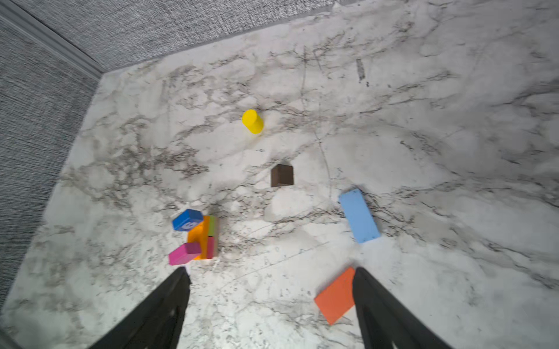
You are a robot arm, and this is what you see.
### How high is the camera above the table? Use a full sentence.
The camera is 28.8 cm above the table.

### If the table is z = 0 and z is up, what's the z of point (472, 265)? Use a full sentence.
Measured up from the table, point (472, 265) is at 0.0 cm.

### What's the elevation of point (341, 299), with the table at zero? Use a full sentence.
Relative to the table, the height of point (341, 299) is 1.5 cm.

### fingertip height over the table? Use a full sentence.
The fingertips are 19.0 cm off the table.

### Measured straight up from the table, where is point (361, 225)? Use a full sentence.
Point (361, 225) is 1.5 cm above the table.

